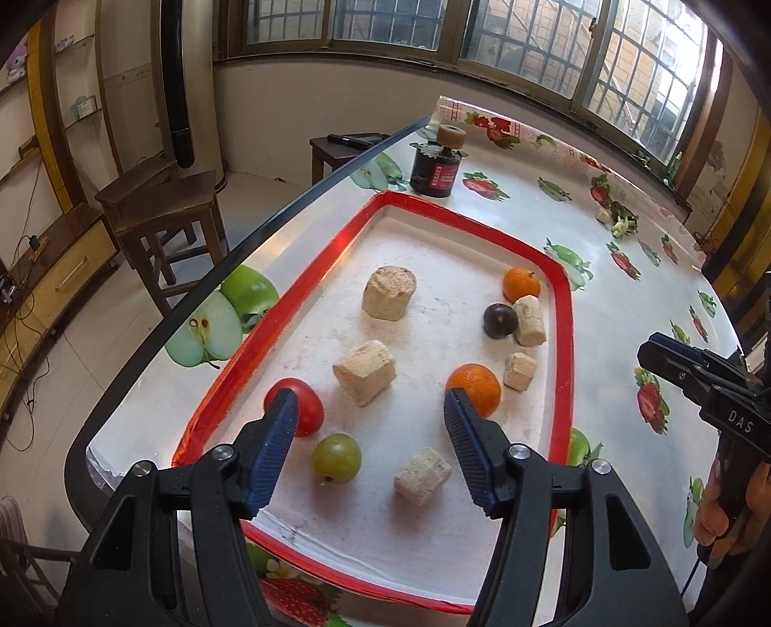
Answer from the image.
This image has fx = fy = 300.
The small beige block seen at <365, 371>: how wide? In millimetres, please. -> Close to 34 millimetres.
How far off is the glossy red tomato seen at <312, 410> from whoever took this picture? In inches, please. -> Its depth is about 6.0 inches.
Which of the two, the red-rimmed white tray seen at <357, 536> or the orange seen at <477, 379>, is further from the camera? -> Looks like the orange.
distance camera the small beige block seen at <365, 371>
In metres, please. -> That's 0.163 metres.
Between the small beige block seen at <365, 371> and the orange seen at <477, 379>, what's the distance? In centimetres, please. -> Estimated: 6.6 centimetres.
